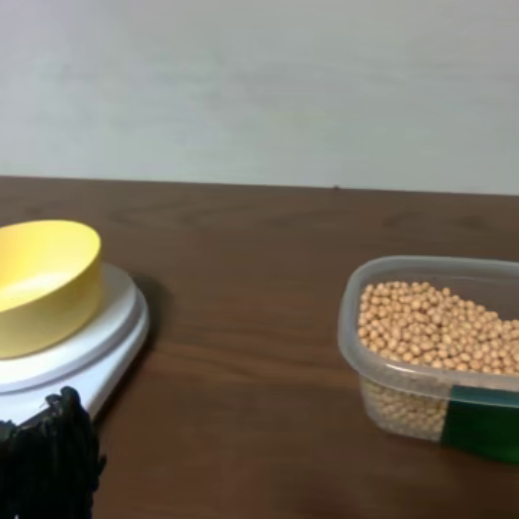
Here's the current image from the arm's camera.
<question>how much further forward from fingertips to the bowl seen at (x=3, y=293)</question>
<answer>9.3in</answer>
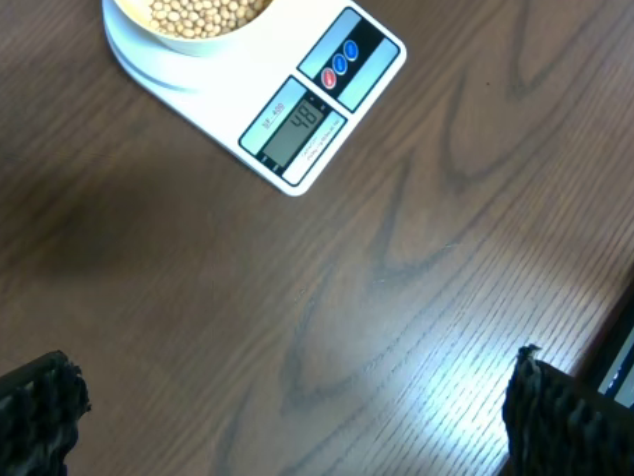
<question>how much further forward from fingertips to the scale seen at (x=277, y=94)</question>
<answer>11.0in</answer>
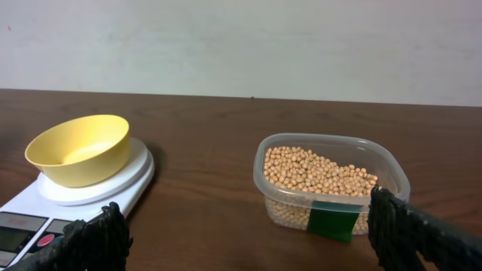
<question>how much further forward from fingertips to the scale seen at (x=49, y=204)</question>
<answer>6.3in</answer>
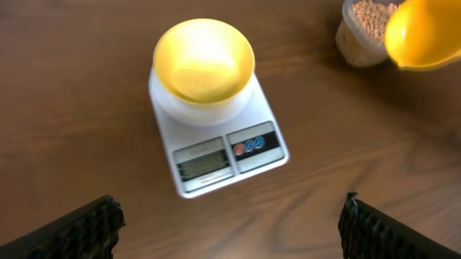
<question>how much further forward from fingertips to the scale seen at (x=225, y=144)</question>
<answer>7.9in</answer>
